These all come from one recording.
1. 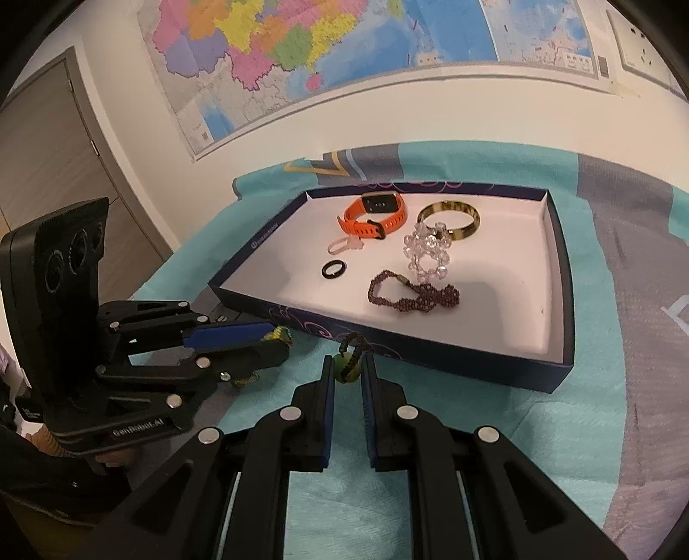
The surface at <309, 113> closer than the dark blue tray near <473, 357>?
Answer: no
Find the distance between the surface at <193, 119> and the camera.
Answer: The camera is 489 mm from the surface at <193, 119>.
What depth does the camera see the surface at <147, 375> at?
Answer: Its depth is about 95 mm.
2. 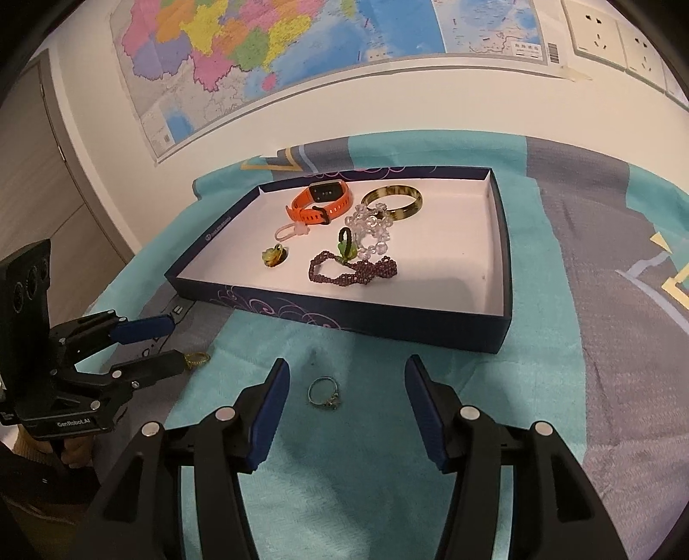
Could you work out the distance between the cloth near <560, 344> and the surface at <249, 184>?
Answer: Roughly 543 mm.
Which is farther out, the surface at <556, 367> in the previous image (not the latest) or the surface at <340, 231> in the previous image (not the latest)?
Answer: Probably the surface at <340, 231> in the previous image (not the latest).
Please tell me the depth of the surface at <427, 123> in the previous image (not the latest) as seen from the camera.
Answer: Depth: 294 mm.
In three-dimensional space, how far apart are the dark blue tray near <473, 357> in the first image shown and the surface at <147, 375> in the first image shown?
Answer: Best guess: 158 mm.
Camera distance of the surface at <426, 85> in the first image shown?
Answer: Maybe 251 mm.
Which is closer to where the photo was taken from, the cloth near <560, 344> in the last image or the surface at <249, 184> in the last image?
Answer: It looks like the cloth near <560, 344> in the last image is nearer.
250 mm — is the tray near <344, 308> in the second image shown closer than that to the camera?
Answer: yes
